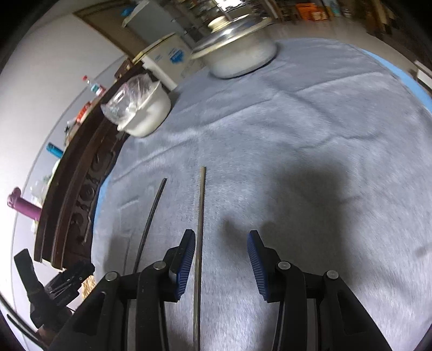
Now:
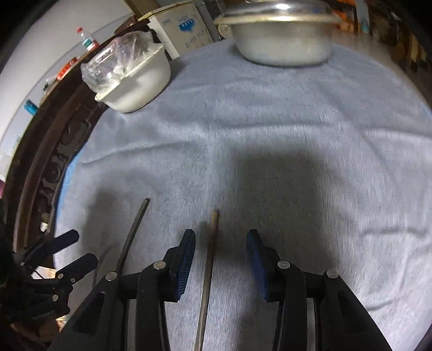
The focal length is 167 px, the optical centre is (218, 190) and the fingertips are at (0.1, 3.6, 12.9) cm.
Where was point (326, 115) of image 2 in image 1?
[268, 95]
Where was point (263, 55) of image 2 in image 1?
[227, 72]
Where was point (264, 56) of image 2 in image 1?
[227, 72]
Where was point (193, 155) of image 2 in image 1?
[190, 145]
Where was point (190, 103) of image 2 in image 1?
[186, 117]
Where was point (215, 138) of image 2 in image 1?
[201, 132]
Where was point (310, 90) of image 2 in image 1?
[259, 84]
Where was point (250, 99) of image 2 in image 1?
[221, 104]
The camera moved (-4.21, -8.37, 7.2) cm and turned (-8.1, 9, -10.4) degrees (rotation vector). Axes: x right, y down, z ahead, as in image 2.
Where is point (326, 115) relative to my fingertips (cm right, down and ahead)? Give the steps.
Same point in image 1: (268, 95)
Lens distortion: too large to triangulate
Depth ~ 13.3 cm
Right of the camera ~ 11.1 cm
Down from the camera ~ -7.7 cm
Offset = (right, down, depth) - fingertips = (11.1, -7.7, 13.3) - (0.1, 3.6, 12.9) = (11.0, -11.3, 0.4) cm
Is that point where the fingertips would close? no
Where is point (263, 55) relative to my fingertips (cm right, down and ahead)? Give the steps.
Same point in image 1: (227, 72)
Lens distortion: too large to triangulate
Depth ~ 18.2 cm
Right of the camera ~ 6.8 cm
Down from the camera ~ -20.4 cm
Offset = (right, down, depth) - fingertips = (6.8, -20.4, 18.2) - (0.1, 3.6, 12.9) = (6.7, -24.0, 5.3) cm
Is that point where the fingertips would close? no
